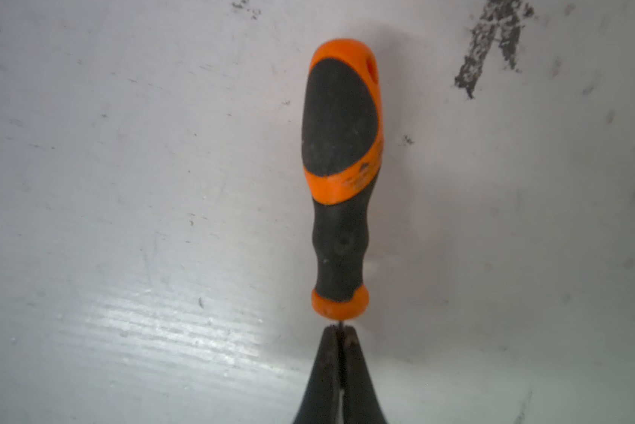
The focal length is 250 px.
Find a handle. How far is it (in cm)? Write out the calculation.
Pixel: (342, 145)
Edge pixels: (306, 179), (376, 179)
Span in pixels = 376 − 306 = 70 px
True span ≈ 2.1 cm
Depth = focal length × true span / span in pixels = 250 × 2.1 / 70 = 7.5 cm
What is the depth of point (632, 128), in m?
0.116
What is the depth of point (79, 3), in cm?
9.9
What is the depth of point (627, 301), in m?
0.118
